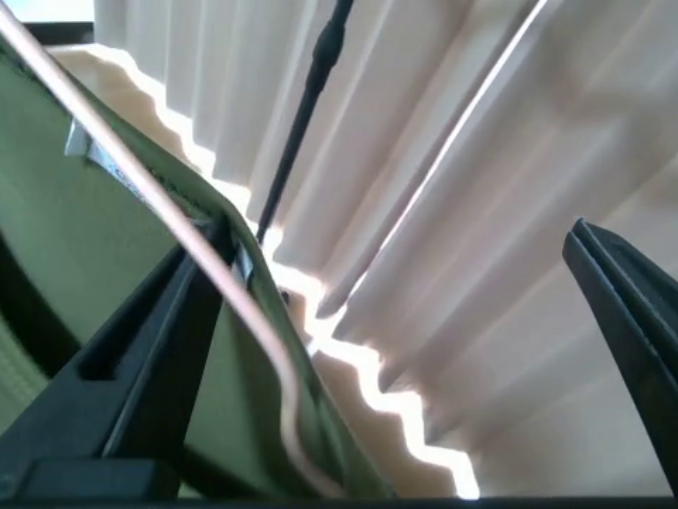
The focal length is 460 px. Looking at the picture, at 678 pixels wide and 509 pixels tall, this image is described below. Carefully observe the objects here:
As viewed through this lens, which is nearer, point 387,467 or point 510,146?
point 510,146

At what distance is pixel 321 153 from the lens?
98.0 cm

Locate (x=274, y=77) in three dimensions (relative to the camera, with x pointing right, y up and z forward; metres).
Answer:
(-0.137, 0.381, 0.997)

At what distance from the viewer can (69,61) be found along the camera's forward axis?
1469mm

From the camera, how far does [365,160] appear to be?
891mm

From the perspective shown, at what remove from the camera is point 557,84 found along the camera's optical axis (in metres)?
0.59

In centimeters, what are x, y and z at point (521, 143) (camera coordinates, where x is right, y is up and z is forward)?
(27.3, 16.5, 66.7)

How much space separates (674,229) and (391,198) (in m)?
0.47

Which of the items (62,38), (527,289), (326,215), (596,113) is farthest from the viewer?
(62,38)

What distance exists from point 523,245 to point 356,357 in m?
0.57

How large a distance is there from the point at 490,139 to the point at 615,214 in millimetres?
211

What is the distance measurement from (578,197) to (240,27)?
0.74 meters

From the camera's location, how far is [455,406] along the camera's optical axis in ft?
3.57

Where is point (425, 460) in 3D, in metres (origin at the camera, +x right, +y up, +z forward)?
(0.206, -0.487, 1.069)

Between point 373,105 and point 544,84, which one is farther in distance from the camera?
point 373,105

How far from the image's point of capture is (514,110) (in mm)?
650

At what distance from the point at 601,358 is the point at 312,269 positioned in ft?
2.32

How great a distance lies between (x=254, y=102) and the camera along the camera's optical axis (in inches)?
42.65

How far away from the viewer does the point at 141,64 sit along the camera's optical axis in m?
1.32

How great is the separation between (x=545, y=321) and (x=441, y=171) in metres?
0.33

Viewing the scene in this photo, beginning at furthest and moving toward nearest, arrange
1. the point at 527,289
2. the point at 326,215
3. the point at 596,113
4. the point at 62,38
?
the point at 62,38, the point at 326,215, the point at 527,289, the point at 596,113

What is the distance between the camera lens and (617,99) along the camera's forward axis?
0.56 metres

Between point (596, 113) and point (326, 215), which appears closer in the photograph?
point (596, 113)
